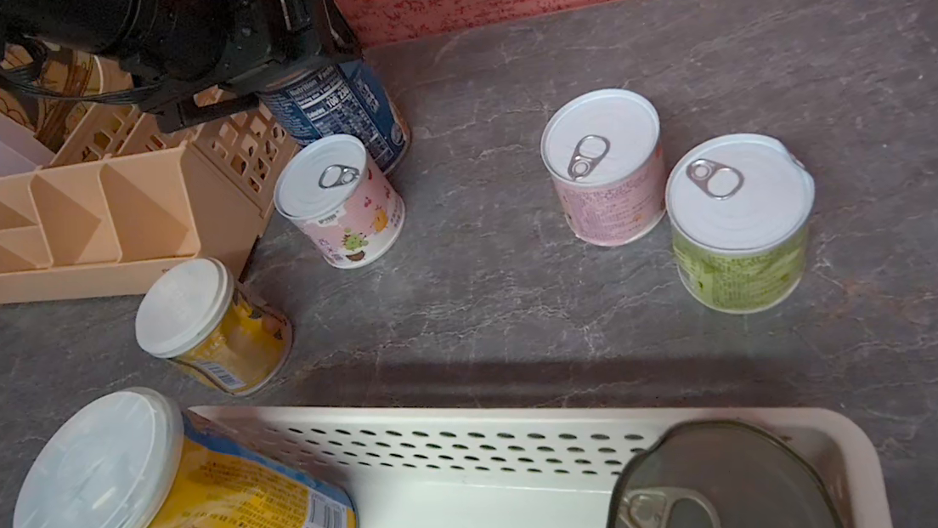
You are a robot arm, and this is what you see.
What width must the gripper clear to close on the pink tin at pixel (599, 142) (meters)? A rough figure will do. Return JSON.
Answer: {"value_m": 0.07}
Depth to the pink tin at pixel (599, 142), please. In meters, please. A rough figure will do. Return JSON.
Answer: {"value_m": 0.36}
